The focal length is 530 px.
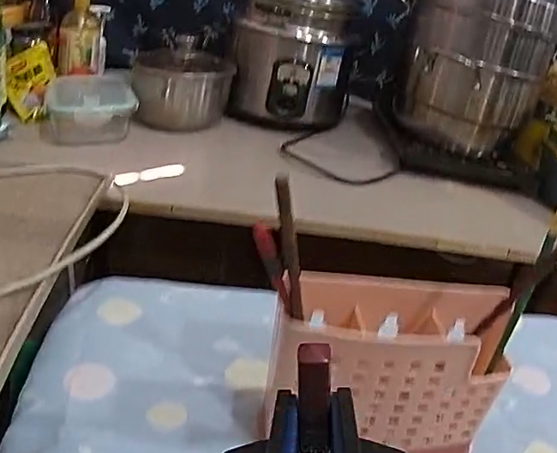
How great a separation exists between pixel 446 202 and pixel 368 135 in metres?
0.277

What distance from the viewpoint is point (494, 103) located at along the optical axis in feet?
2.714

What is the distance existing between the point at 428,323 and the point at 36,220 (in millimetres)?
414

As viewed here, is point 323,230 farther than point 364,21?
No

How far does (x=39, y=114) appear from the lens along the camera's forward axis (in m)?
0.856

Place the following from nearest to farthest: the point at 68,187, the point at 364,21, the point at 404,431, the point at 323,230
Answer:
the point at 404,431, the point at 68,187, the point at 323,230, the point at 364,21

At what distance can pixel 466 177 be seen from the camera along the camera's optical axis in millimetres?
891

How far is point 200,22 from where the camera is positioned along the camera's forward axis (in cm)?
113.7

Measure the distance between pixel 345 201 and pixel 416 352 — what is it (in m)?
0.435

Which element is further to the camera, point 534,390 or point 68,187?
point 68,187

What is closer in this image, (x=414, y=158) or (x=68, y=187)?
(x=68, y=187)

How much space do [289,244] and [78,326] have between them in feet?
1.002

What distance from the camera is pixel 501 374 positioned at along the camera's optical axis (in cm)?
36.3

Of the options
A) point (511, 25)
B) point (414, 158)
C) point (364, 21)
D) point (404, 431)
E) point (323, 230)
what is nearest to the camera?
point (404, 431)

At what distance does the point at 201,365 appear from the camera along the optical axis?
47.7cm

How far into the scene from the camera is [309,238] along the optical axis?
0.779 metres

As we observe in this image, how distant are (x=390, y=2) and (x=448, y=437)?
0.982m

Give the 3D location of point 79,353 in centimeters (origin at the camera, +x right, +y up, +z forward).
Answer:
(-19.0, -11.7, 46.3)

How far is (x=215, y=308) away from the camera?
55.8 centimetres

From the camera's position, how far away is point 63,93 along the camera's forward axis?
0.786 metres

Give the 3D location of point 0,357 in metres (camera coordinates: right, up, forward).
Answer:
(-0.220, -0.098, 0.363)

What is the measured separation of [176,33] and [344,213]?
0.704 m

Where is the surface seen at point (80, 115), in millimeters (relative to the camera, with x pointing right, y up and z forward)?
(-300, 170, 745)
